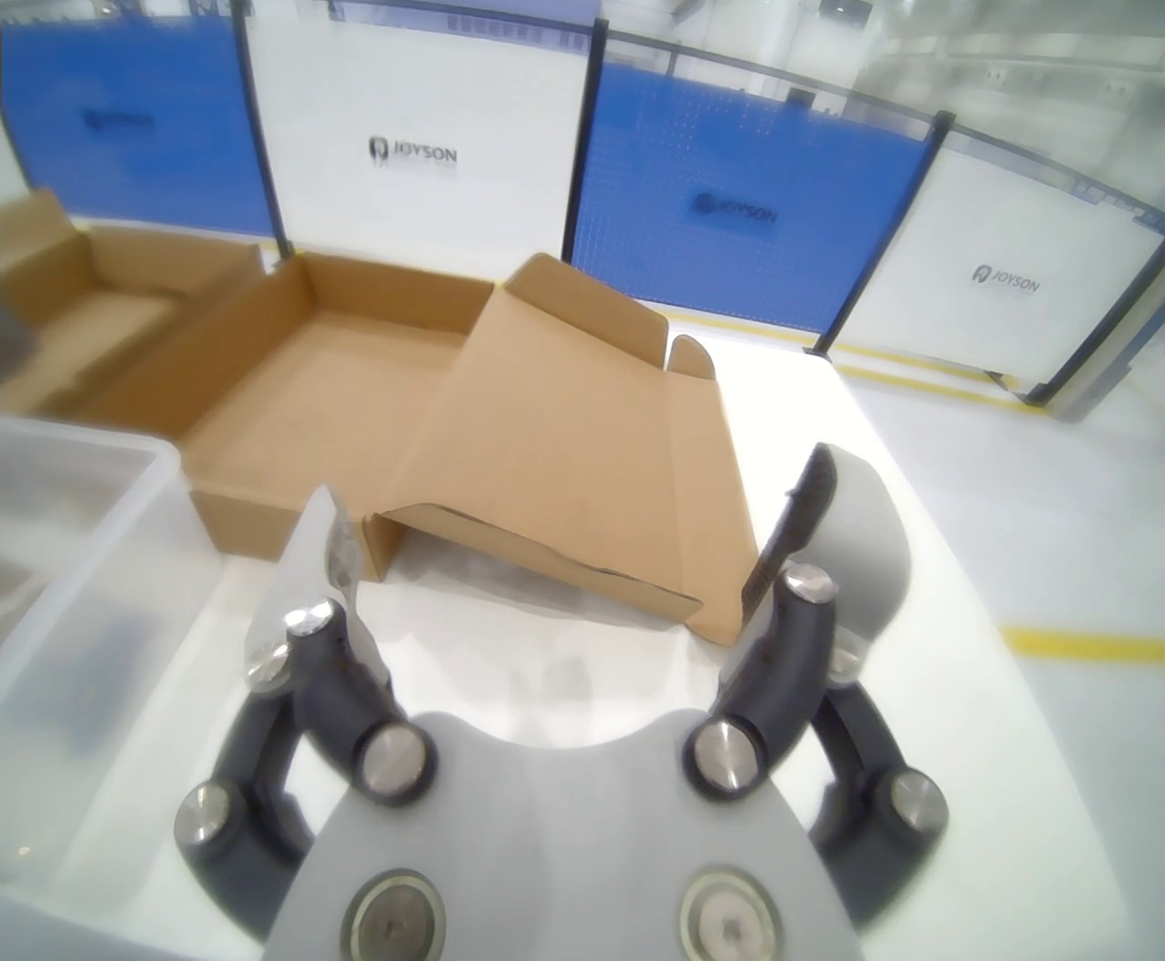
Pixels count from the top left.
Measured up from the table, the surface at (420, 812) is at 20.3 cm.
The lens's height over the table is 27.4 cm.
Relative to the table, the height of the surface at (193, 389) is 2.4 cm.
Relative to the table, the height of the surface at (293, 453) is 0.0 cm.
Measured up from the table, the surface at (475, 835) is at 20.5 cm.
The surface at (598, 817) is 20.9 cm above the table.
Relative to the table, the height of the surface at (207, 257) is 5.4 cm.
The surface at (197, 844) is 19.0 cm above the table.
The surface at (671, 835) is 21.1 cm above the table.
